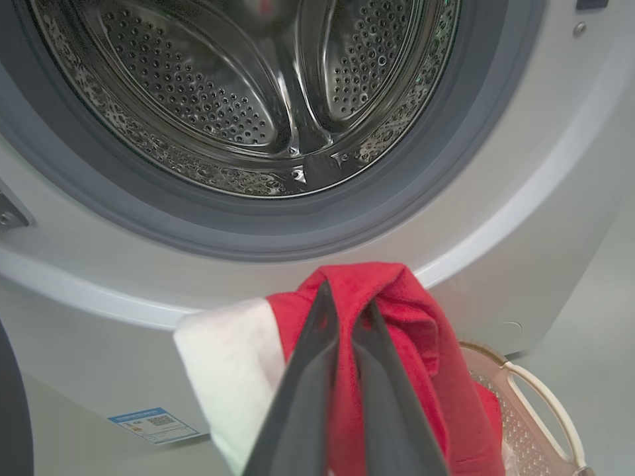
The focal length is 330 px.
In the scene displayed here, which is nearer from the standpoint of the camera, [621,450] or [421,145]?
[421,145]

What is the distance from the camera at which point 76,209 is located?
19.9cm

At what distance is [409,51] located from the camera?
0.410 metres

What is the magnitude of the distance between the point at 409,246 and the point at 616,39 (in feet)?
0.548

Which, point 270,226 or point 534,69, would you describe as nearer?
point 534,69

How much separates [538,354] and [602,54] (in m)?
0.441

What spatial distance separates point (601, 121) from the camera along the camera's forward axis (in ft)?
0.578

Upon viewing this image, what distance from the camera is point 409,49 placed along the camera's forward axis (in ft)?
1.339

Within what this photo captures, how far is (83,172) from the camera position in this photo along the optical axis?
187 millimetres

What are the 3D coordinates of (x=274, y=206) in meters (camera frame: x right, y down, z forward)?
(-0.031, -0.023, 0.236)

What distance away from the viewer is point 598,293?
0.541 m

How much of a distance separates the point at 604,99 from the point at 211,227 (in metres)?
0.256

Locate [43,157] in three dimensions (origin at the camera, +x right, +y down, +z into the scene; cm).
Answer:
(-14.6, -4.3, 17.6)

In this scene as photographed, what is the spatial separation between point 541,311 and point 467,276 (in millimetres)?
173

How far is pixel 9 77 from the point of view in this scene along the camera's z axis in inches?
6.06

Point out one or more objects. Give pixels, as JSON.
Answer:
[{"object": "steel drum", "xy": [233, 86]}]

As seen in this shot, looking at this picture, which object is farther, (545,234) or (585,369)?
(585,369)

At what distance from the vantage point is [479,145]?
18.2cm
